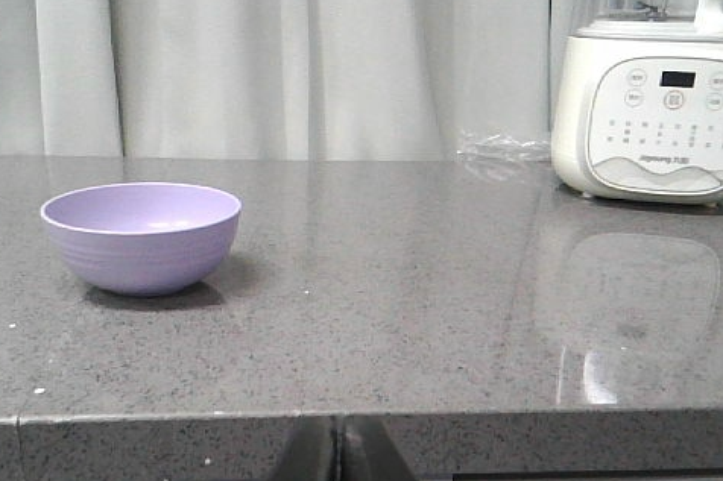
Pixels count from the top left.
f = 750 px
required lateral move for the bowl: Left
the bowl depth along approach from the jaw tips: 13.4 inches
